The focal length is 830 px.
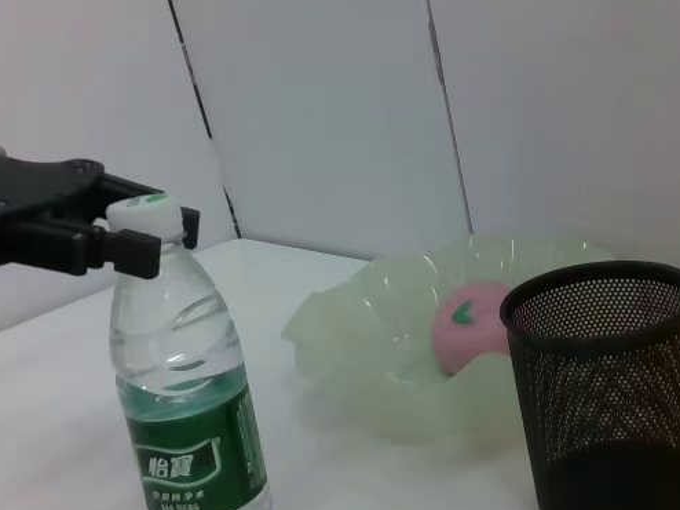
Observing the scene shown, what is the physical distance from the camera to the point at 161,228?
0.376 m

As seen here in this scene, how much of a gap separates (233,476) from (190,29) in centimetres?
60.7

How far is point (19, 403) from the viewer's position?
675 mm

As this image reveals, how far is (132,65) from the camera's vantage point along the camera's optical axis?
888 mm

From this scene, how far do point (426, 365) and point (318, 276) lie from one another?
10.64 inches

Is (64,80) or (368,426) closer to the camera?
(368,426)

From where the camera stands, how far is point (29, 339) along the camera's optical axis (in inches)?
32.22

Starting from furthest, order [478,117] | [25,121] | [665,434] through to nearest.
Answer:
[25,121] → [478,117] → [665,434]

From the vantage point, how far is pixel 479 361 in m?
0.422

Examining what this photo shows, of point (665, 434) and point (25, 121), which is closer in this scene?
point (665, 434)

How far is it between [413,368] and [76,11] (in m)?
0.529

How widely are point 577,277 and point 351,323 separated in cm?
21.4

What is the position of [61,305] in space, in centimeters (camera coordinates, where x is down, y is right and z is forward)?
(5.3, -29.2, 89.4)

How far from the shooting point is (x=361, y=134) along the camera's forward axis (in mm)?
734

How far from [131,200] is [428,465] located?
21.1cm

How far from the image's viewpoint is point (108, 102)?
880 millimetres

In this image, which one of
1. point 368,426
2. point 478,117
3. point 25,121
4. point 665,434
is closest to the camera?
point 665,434

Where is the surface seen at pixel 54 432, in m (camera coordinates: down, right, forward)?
(0.126, -0.202, 0.606)

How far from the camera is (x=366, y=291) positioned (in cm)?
59.3

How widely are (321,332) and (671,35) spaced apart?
0.281 metres

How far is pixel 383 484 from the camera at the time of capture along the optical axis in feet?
1.461

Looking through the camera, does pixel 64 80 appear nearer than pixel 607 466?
No

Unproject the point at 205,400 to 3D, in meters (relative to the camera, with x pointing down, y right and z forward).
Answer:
(0.066, -0.061, 0.382)
